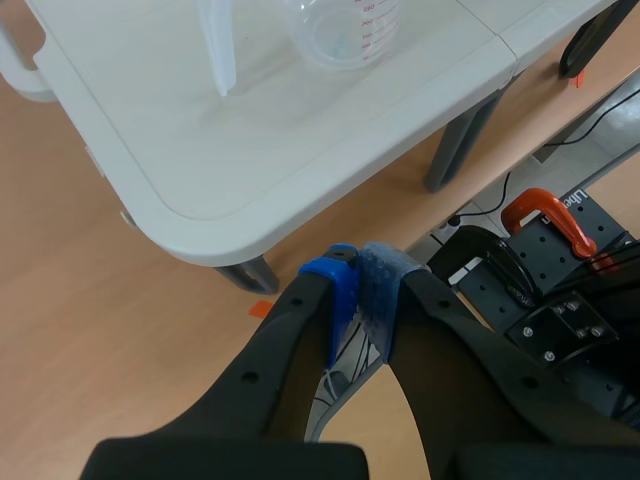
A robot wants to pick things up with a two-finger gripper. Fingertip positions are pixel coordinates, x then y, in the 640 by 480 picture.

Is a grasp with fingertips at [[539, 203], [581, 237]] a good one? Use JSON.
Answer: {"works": false, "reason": "too_narrow"}

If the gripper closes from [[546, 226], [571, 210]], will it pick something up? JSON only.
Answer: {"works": true}

